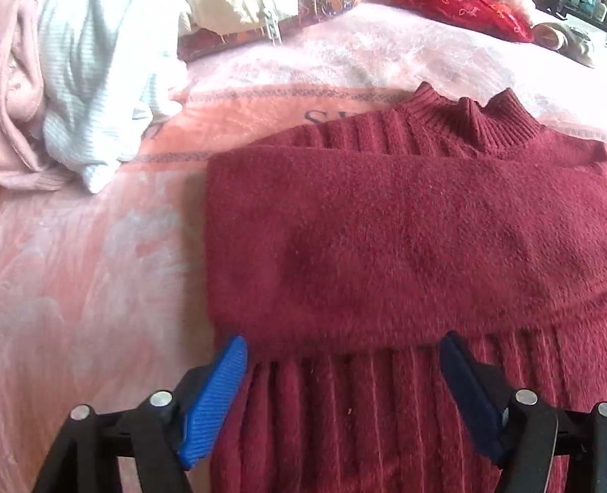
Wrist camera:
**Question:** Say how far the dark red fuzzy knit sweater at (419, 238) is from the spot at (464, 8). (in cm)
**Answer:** 55.8

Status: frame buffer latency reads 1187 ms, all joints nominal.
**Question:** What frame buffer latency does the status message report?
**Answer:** 1187 ms

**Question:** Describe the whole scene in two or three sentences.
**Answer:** A dark red ribbed garment with a high collar lies on a pinkish patterned cover, with part of it folded across the front. Pale pink and light striped fabrics are bunched at the upper left, and a shiny red item and other things sit along the top edge. Two gripper fingers, one with a bright blue pad, reach in from the bottom.

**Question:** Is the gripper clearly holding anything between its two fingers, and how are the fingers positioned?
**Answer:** Nothing clearly held; fingers are open over or near the fabric

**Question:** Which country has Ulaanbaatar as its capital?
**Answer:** Mongolia

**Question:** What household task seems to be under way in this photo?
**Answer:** Folding clothes

